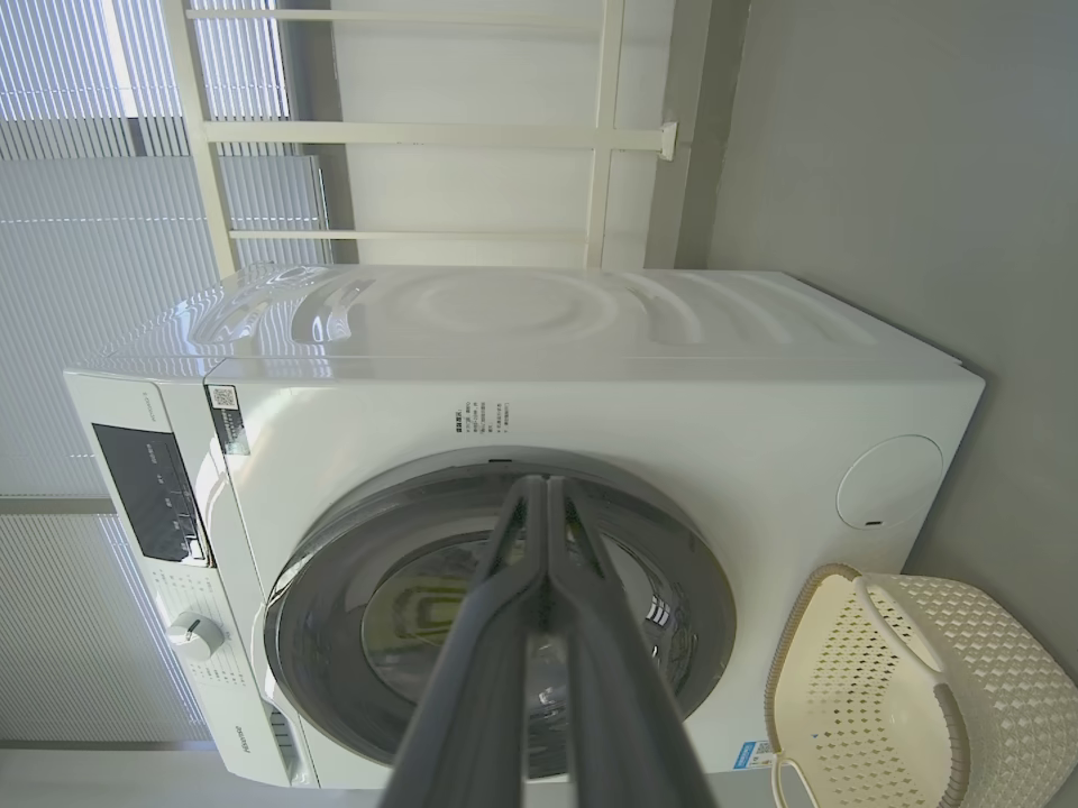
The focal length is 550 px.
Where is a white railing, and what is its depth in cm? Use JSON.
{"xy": [602, 138], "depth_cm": 101.3}
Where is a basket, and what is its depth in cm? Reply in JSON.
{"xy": [886, 744], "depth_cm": 58.0}
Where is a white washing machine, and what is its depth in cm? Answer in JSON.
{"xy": [322, 413], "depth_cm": 43.9}
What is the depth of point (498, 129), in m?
1.00
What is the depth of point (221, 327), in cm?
53.8
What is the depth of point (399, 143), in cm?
100.8
